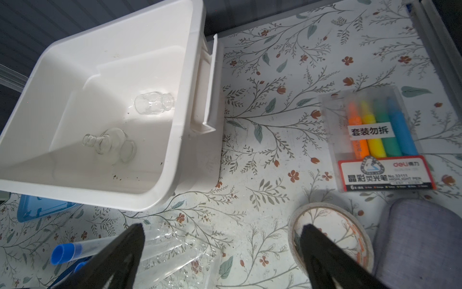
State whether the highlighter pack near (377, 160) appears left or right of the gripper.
right
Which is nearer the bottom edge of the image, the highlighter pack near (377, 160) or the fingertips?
the fingertips
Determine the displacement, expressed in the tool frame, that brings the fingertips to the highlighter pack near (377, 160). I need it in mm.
right: 207 mm; down: 29 mm; forward: 115 mm
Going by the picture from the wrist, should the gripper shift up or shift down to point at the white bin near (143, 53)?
up
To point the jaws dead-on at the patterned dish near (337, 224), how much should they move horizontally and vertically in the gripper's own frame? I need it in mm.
right: 159 mm; down: 106 mm
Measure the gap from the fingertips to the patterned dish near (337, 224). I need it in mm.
approximately 209 mm
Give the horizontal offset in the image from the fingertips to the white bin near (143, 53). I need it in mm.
left: 133 mm
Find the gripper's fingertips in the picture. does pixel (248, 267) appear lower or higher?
lower
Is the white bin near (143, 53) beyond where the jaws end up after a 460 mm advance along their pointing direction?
no
